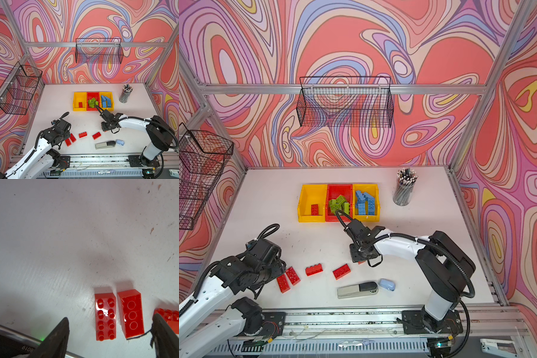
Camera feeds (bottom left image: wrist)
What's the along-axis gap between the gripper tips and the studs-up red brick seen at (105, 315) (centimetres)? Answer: roughly 4.3 cm
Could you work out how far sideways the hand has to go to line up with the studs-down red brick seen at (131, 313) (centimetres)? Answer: 4.5 cm to the right
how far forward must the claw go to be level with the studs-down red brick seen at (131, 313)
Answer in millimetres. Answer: roughly 45 mm
